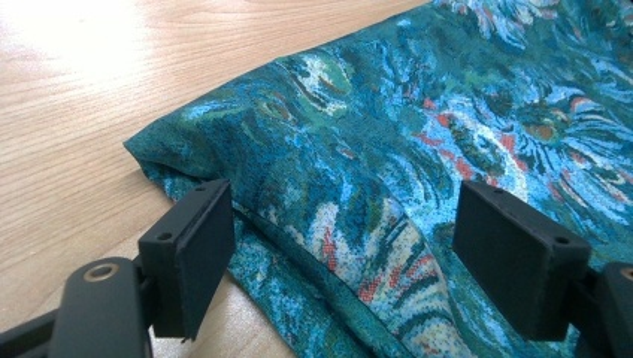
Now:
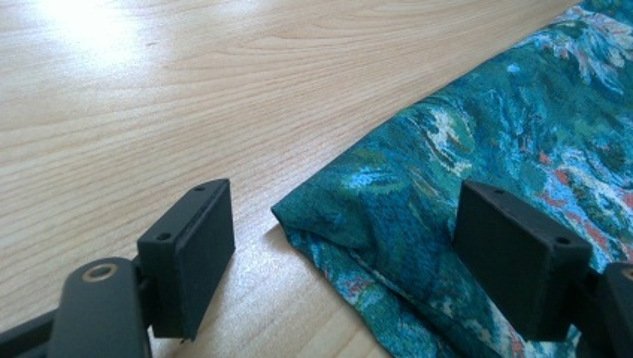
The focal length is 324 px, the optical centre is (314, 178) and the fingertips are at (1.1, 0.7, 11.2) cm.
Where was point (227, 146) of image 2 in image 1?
[146, 106]
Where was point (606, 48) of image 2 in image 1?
[514, 5]
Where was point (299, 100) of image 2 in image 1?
[221, 66]
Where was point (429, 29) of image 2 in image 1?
[364, 1]
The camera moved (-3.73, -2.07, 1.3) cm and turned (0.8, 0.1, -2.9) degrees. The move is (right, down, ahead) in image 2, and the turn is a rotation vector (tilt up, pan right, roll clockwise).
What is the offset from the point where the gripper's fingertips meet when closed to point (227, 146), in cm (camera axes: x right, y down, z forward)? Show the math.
Match in image 1: (146, 106)
Lens distortion: small
Corrected for the turn = (146, 106) rotated by (-0.8, -0.1, 2.9) degrees = (150, 102)
Disparity in x = 150 − 227 = -77 px
Pixels from centre = 150 − 314 = -164 px
Depth = (focal length × move right − pixels from centre × move ahead) ÷ disparity = (324 × (-3.73) − (-164) × 1.3) ÷ (-77) = (-1208.52 − (-213.2)) ÷ (-77) = -995.32 ÷ (-77) = 12.9 cm
Right of the camera = (x − centre x) × depth ÷ focal length = (227 − 314) × 12.9 ÷ 324 = -3.5 cm
Down from the camera = (y − centre y) × depth ÷ focal length = (146 − 178) × 12.9 ÷ 324 = -1.3 cm
Offset = (right, down, depth) − fingertips = (-3.5, -1.3, 12.9) − (1.1, 0.7, 11.2) = (-4.6, -2.0, 1.7) cm
Is that point where the fingertips would close? no
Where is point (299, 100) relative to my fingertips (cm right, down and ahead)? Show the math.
Match in image 1: (221, 66)
Lens distortion: small
Corrected for the turn = (221, 66) rotated by (-0.8, -0.1, 2.9) degrees = (226, 66)
Disparity in x = 226 − 299 = -73 px
Pixels from centre = 226 − 314 = -88 px
Depth = (focal length × move right − pixels from centre × move ahead) ÷ disparity = (324 × (-3.73) − (-88) × 1.3) ÷ (-73) = (-1208.52 − (-114.4)) ÷ (-73) = -1094.12 ÷ (-73) = 15.0 cm
Right of the camera = (x − centre x) × depth ÷ focal length = (299 − 314) × 15.0 ÷ 324 = -0.7 cm
Down from the camera = (y − centre y) × depth ÷ focal length = (100 − 178) × 15.0 ÷ 324 = -3.6 cm
Offset = (right, down, depth) − fingertips = (-0.7, -3.6, 15.0) − (1.1, 0.7, 11.2) = (-1.8, -4.3, 3.8) cm
Is that point where the fingertips would close? no
